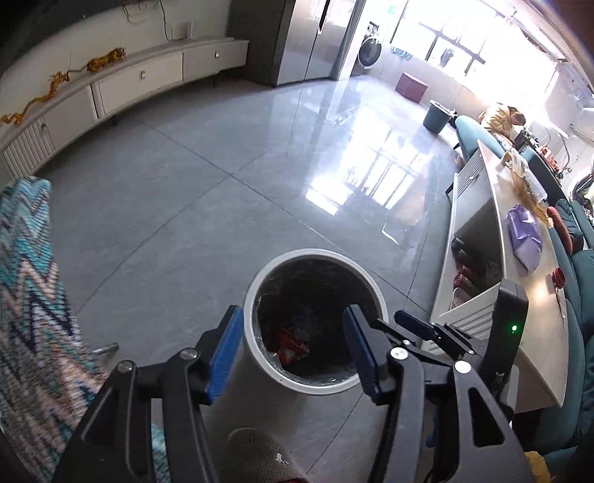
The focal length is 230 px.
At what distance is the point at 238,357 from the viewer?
1.710 feet

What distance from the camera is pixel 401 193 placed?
1.03 meters

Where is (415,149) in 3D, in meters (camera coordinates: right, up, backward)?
(0.902, 0.746, -1.402)

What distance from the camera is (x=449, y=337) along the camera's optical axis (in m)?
0.19

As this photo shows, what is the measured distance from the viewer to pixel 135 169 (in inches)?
30.25

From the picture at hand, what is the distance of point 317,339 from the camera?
1.593 feet

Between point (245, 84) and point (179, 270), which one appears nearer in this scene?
point (179, 270)

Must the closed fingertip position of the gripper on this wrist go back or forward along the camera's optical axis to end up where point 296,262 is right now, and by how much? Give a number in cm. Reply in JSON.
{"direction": "forward", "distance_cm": 27.8}

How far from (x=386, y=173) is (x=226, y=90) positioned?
4.089ft

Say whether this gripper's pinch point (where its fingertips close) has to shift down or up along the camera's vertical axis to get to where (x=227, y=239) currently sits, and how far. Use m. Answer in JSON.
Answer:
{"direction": "up", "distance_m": 0.070}

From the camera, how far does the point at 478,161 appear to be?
0.78m

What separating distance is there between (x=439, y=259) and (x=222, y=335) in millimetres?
1011

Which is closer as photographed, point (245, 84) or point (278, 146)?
point (278, 146)

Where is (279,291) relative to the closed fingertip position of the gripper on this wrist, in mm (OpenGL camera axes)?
(-28, -45, -306)

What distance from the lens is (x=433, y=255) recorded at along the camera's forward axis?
0.86 metres

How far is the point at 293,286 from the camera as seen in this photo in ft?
1.51

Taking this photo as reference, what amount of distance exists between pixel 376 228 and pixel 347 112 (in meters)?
1.12

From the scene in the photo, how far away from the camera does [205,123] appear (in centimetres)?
102.4

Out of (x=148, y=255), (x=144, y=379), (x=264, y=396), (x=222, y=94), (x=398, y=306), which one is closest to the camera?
(x=144, y=379)

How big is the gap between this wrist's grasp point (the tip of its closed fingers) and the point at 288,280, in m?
0.31

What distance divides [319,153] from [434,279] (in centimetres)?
78.4

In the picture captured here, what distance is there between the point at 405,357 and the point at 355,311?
4.3 centimetres

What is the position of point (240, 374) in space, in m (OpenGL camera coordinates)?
(-0.133, -0.310, -0.499)

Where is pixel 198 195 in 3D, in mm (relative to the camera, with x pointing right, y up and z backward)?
(-349, 199, -760)

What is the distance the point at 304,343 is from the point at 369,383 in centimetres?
42.9

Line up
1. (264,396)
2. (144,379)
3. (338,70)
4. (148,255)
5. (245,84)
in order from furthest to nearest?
(338,70) > (245,84) > (148,255) > (264,396) > (144,379)
